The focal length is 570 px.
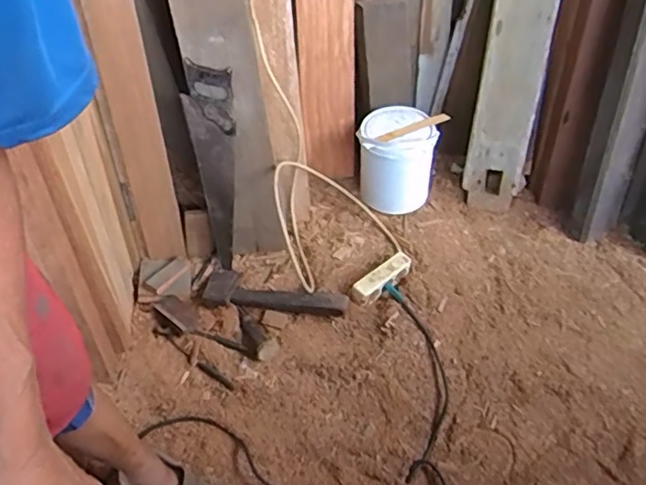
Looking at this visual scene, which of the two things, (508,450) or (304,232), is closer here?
(508,450)

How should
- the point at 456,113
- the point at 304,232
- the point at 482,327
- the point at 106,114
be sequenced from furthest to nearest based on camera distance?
1. the point at 456,113
2. the point at 304,232
3. the point at 482,327
4. the point at 106,114

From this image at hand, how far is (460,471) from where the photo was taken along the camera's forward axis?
3.621 feet

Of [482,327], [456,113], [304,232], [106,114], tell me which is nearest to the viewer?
[106,114]

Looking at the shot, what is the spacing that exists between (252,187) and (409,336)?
46.0 centimetres

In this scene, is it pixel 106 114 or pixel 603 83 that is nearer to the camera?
pixel 106 114

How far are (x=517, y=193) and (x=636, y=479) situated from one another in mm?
677

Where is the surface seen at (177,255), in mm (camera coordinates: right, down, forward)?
(-338, 30, 1306)

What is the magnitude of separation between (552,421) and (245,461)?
620 millimetres

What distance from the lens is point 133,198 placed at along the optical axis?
47.57 inches

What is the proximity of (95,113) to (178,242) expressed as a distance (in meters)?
0.35

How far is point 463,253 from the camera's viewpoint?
1347 millimetres

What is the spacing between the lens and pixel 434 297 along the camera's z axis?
49.08 inches

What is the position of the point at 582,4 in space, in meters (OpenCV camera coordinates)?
(0.549, -0.504, 1.210)

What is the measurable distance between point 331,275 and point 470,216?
40.0 cm

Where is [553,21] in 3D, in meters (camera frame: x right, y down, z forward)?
(0.500, -0.479, 1.234)

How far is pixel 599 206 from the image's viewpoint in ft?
4.45

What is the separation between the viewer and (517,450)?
1.13m

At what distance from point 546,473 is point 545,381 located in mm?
182

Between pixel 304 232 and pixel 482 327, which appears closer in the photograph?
pixel 482 327

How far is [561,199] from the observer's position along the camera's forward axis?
141.6 cm

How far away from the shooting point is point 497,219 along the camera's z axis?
4.641 feet

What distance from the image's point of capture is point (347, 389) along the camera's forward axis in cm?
115.7
